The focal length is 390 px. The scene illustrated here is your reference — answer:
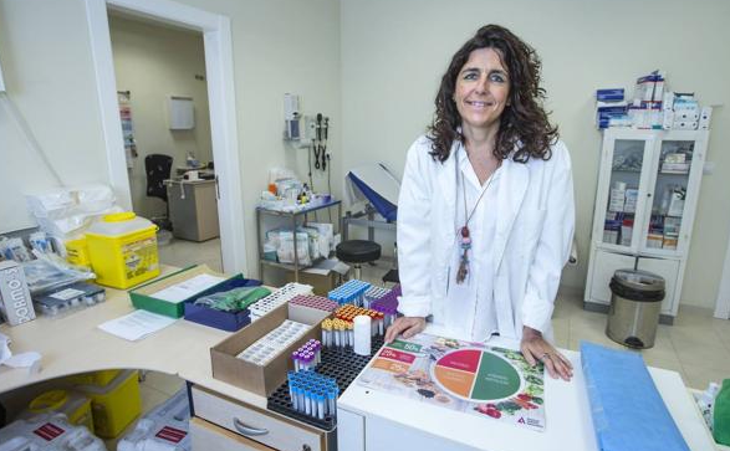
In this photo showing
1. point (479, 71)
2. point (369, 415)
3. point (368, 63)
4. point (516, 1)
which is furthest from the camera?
point (368, 63)

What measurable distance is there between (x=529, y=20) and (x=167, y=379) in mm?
3748

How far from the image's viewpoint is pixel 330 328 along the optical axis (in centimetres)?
117

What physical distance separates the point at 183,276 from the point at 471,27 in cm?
307

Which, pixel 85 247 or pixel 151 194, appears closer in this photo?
pixel 85 247

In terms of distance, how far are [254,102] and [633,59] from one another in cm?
289

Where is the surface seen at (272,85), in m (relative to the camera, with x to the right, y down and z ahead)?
(-0.73, -1.12, 3.09)

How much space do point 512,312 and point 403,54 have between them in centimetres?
313

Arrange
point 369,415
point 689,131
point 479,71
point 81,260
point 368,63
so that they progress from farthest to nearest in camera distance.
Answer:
1. point 368,63
2. point 689,131
3. point 81,260
4. point 479,71
5. point 369,415

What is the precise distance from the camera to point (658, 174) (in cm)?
287

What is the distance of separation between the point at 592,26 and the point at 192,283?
11.0 ft

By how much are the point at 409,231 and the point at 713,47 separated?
3.00 meters

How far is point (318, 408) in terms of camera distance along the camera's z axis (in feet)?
3.08

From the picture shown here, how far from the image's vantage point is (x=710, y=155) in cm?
281

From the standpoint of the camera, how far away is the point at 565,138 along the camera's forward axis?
3.20 m

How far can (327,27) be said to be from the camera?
3689 mm

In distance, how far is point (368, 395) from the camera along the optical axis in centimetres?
89

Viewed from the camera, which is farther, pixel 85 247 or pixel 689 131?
pixel 689 131

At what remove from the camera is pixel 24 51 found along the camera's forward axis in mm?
1717

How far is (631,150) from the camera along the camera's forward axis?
9.49ft

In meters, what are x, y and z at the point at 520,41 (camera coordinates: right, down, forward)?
(0.45, -0.53, 1.10)

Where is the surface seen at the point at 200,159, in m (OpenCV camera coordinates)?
(-2.45, -0.99, 5.84)

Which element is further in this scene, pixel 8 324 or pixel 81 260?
pixel 81 260
